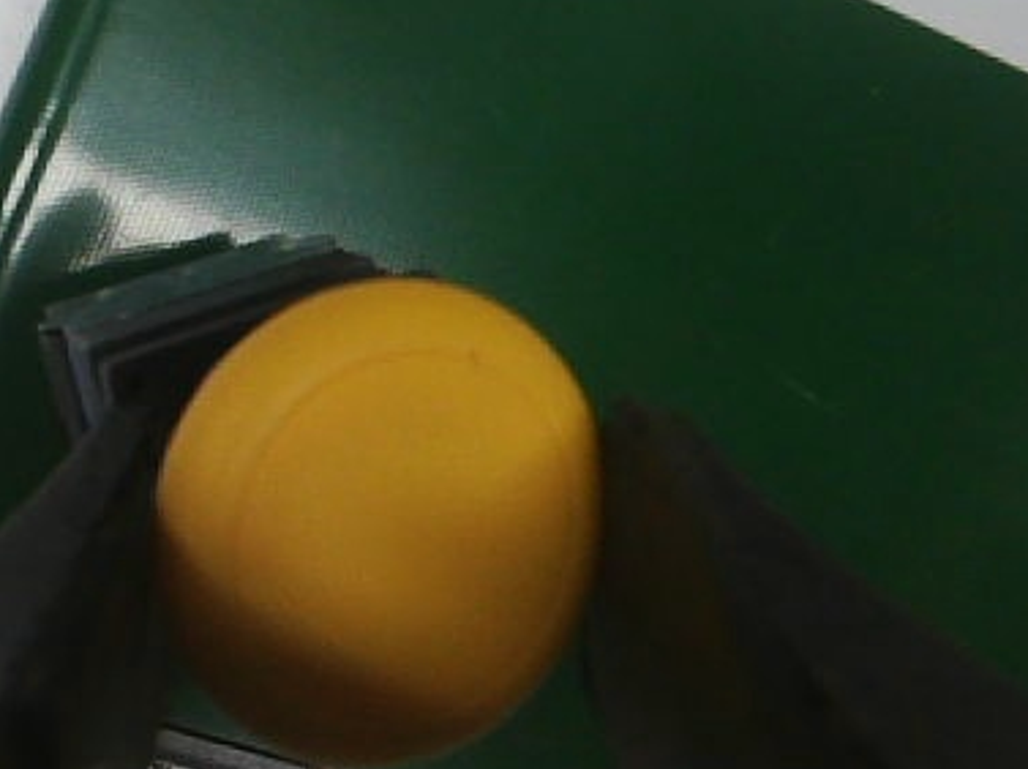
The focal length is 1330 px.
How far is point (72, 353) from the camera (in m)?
0.157
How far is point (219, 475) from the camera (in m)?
0.108
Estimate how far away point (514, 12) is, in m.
0.218
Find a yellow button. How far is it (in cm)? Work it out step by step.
Location: (377, 497)
Opposite edges: (379, 279), (379, 764)
Span in pixels = 764 - 279 = 485 px
Physical span: about 4.0 cm
Distance from the camera = focal length * physical span / span in pixels = 1330 * 4.0 / 485 = 11.0 cm
